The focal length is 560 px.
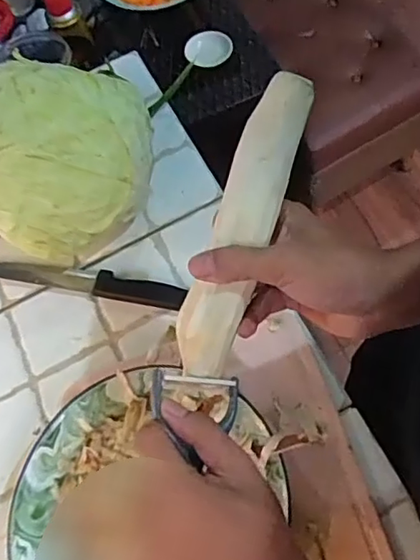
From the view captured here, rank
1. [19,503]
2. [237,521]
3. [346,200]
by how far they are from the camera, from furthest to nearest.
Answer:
[346,200] > [19,503] > [237,521]

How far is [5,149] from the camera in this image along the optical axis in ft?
1.654

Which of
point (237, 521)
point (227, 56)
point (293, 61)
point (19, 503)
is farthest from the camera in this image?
point (293, 61)

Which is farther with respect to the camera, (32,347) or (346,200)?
(346,200)

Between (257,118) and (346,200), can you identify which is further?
(346,200)

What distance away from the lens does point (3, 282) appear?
23.72 inches

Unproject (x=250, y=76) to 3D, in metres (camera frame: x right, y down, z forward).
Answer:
(0.065, -0.328, 0.874)

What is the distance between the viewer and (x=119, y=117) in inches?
20.54

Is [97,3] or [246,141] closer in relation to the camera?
[246,141]

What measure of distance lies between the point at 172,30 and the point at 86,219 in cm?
54.3

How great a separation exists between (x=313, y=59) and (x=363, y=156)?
0.879 ft

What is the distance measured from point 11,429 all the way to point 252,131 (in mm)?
364

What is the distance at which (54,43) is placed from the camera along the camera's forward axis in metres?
0.774

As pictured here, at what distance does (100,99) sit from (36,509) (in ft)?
1.149

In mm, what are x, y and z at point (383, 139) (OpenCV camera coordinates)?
(418, -340, 1301)

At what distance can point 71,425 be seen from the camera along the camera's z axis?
0.508 meters

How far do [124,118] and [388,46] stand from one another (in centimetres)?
106.5

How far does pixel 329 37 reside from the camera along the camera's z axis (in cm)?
132.8

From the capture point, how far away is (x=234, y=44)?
881 millimetres

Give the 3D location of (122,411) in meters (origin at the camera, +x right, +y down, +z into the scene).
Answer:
(-0.073, 0.110, 0.509)

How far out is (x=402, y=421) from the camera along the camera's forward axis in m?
0.475

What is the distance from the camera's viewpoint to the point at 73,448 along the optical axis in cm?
50.5

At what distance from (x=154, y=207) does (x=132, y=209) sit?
2.12 inches
